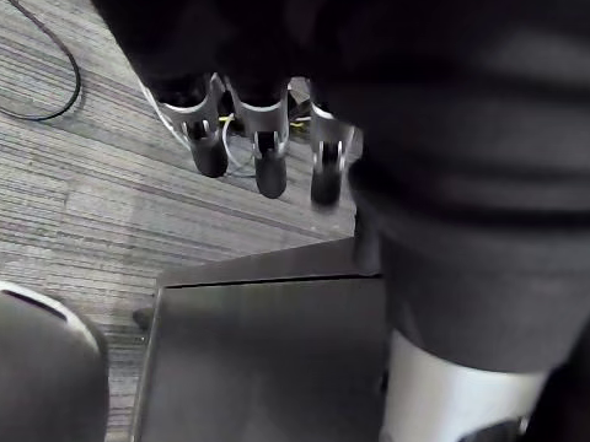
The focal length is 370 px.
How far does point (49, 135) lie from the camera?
0.56 meters

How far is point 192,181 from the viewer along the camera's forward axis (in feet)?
2.21

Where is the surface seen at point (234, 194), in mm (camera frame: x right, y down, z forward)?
(-116, -48, 713)

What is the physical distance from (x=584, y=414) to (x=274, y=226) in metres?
0.69

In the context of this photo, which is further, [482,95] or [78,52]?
[78,52]

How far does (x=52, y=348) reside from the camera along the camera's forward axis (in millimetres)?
120

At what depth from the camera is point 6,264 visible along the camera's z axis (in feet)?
1.70

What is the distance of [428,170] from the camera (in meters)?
0.05

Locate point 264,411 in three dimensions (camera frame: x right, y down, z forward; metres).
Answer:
(-0.014, 0.088, 0.165)

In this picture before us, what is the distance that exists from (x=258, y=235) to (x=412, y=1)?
2.293 feet

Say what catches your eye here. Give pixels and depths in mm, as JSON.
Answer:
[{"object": "cabinet", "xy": [263, 403], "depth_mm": 168}]

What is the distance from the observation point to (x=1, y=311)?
115 mm

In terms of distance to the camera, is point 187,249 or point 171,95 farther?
point 187,249

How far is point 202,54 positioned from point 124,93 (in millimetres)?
639

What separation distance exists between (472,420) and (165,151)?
26.19 inches

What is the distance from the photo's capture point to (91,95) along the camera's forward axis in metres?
0.60

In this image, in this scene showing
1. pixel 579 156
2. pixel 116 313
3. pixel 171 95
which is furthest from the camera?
pixel 116 313

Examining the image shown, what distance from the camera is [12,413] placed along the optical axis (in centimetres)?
9.7
